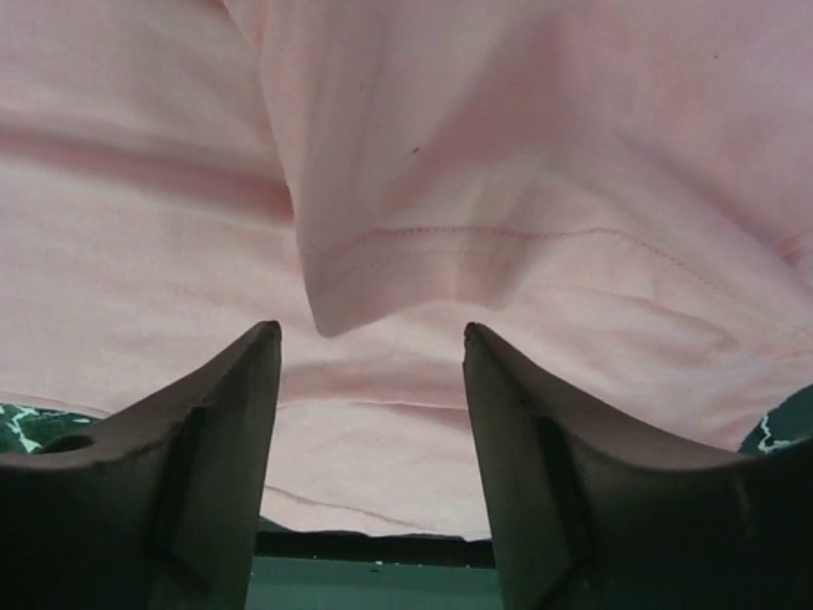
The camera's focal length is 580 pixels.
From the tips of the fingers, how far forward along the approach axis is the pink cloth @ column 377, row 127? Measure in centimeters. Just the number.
3.6
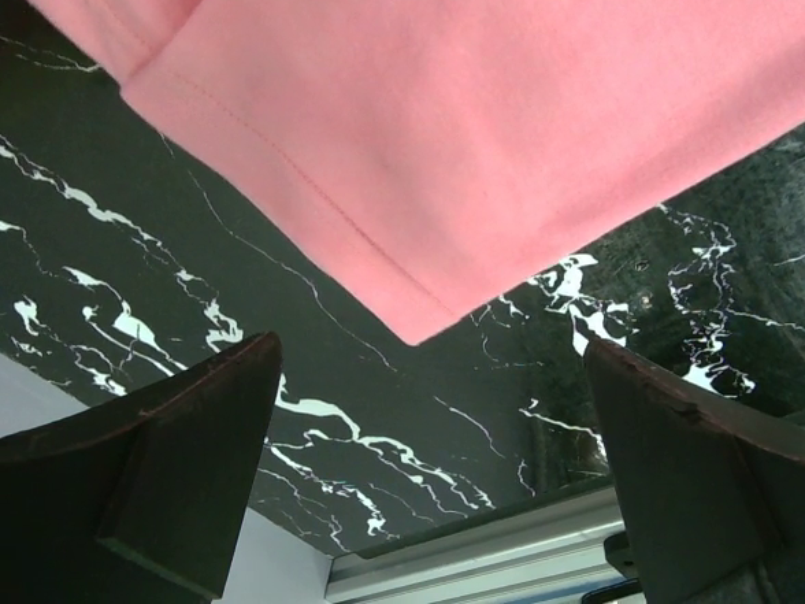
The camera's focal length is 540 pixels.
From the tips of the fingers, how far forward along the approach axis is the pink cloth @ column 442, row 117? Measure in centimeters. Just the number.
5.3
